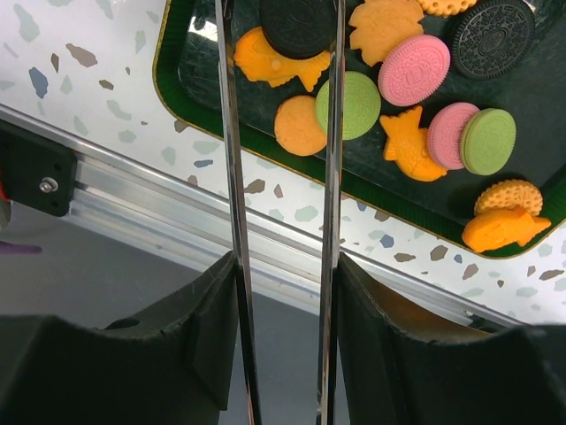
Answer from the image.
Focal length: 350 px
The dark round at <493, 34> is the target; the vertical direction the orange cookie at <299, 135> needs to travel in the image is up.
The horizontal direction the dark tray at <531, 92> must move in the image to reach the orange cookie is left.
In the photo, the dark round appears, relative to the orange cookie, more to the right.
